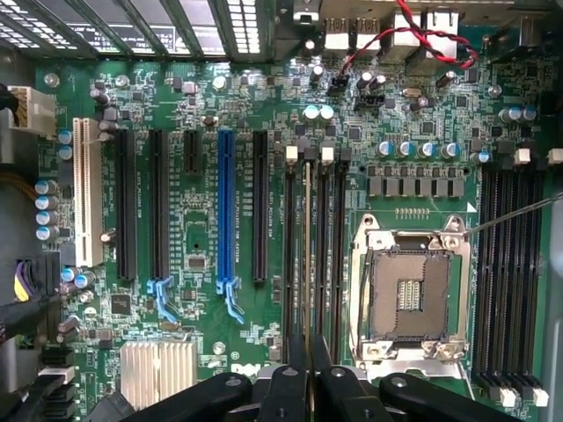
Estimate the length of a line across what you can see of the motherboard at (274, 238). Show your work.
True size ≈ 31.9 cm
Endpoints: (40, 238), (548, 238)
Size in pixels = 548 − 40 = 508 px
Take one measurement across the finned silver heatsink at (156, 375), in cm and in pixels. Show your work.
True size ≈ 4.5 cm
Endpoints: (121, 375), (195, 375)
Size in pixels = 195 − 121 = 74 px
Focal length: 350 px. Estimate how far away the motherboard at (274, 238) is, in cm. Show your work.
Distance = focal length × true size / size in pixels = 350 × 31.9 / 508 = 22.0 cm
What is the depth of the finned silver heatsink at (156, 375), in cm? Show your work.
Distance = focal length × true size / size in pixels = 350 × 4.5 / 74 = 21.3 cm
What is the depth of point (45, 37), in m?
0.182
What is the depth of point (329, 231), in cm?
21.9
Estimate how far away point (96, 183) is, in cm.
20.6
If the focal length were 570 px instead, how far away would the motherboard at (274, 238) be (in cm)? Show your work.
Distance = focal length × true size / size in pixels = 570 × 31.9 / 508 = 35.8 cm
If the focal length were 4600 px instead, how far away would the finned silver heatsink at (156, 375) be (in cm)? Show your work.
Distance = focal length × true size / size in pixels = 4600 × 4.5 / 74 = 279.7 cm
